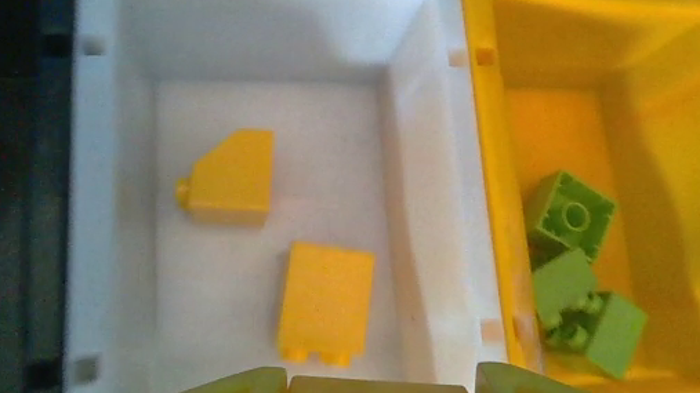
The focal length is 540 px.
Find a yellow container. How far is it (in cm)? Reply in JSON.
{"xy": [615, 86], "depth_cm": 26.8}
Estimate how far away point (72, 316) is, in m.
0.136
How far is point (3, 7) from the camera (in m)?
0.170
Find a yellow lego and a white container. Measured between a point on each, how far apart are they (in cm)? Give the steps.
Yellow lego: pixel (225, 190), depth: about 19.6 cm
White container: pixel (203, 44), depth: about 20.4 cm
Difference across the image: about 5.7 cm
Depth difference = 20.4 - 19.6 = 0.8 cm
Straight-line distance = sqrt(difference across the image^2 + depth difference^2) = sqrt(5.7^2 + 0.8^2) = 5.8 cm
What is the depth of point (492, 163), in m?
0.172
